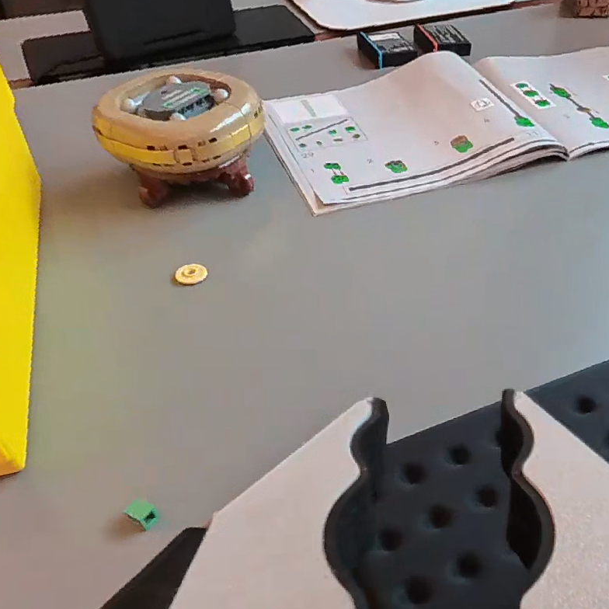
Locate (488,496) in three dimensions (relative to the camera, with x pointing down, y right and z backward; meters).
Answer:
(0.074, 0.072, -0.226)

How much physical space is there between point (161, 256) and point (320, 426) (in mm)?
177

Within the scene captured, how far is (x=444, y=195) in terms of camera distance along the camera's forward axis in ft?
1.475

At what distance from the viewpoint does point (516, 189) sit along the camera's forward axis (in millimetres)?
445

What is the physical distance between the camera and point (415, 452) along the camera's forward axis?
0.250m

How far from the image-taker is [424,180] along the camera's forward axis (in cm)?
46.4

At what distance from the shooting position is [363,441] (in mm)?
116

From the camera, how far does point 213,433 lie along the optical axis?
0.304m

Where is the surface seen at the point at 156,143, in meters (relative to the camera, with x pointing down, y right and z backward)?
(-0.086, -0.077, -0.433)

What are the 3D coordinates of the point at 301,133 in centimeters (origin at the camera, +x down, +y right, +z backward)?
(-12.2, 0.7, -53.8)

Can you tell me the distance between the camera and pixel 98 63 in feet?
2.228

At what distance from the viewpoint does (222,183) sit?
0.490 meters

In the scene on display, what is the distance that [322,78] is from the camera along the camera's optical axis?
623mm
